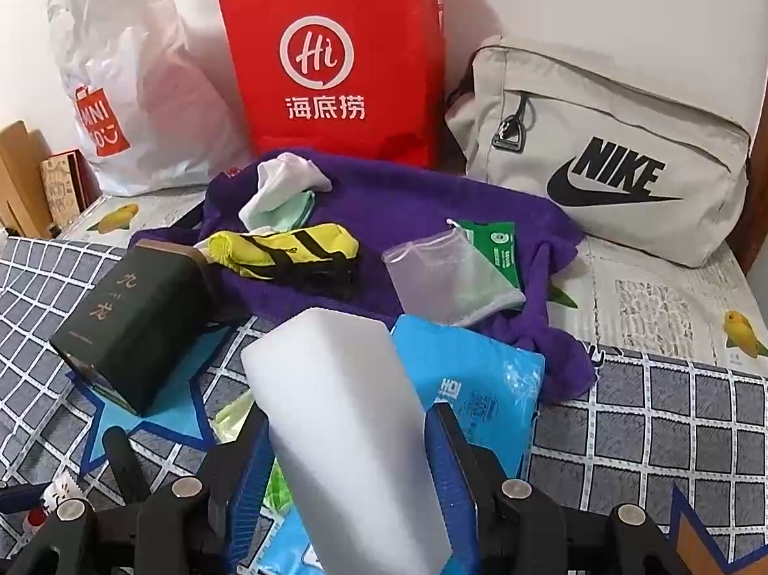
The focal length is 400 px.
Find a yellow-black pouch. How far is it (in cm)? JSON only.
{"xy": [285, 251], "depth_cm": 28.1}
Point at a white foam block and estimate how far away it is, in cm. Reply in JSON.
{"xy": [350, 440], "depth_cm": 10.0}
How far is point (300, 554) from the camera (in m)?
0.140
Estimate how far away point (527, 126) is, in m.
0.332
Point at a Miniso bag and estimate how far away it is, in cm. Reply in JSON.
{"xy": [116, 82], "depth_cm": 34.5}
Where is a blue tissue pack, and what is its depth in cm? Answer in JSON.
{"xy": [480, 381], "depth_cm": 18.6}
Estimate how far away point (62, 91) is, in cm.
60.0
